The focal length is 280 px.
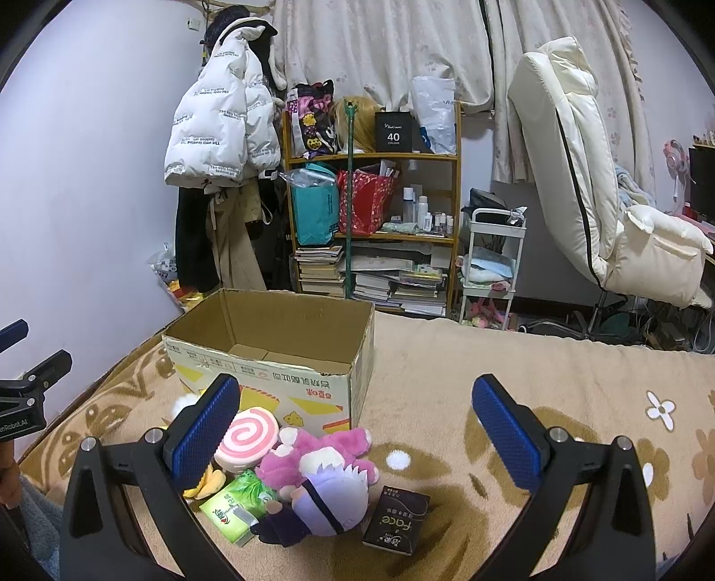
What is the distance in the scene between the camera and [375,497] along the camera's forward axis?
227 mm

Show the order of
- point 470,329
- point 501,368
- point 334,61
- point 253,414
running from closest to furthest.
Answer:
point 253,414, point 501,368, point 470,329, point 334,61

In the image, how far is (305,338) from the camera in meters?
0.405

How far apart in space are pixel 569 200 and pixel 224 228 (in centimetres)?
126.1

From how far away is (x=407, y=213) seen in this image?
3.632ft

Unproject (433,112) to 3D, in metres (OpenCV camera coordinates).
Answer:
(0.289, -0.690, 0.840)

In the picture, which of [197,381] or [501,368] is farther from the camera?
[501,368]

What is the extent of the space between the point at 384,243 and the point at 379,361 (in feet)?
2.611

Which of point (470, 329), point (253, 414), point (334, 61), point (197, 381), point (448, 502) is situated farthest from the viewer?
point (334, 61)

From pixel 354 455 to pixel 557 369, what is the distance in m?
0.363

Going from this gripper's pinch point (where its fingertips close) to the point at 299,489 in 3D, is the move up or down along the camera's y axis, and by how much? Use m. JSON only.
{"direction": "down", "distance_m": 0.123}

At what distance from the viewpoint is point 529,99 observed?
1.974 feet

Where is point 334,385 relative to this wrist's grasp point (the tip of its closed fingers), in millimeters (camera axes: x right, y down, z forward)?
(-21, 43, 112)

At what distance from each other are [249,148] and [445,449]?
1.072 meters

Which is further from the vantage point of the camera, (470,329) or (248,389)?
(470,329)

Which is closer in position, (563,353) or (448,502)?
(448,502)

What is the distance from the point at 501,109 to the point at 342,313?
3.730 feet

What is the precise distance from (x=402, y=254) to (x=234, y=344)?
2.879 ft

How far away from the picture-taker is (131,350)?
0.972m

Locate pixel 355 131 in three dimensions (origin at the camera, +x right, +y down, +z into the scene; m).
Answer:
(-0.005, -0.651, 0.951)

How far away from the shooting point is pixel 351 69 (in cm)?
94.6

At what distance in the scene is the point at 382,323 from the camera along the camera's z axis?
0.522 metres

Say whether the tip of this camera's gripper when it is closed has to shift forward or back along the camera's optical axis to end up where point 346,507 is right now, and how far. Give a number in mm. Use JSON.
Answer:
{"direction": "forward", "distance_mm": 48}

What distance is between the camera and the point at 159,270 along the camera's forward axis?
993 millimetres

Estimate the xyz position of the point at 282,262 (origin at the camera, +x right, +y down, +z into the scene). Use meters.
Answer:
(-0.346, -0.160, 1.255)

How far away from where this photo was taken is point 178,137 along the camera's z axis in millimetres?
658

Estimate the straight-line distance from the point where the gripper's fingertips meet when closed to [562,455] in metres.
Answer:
0.097
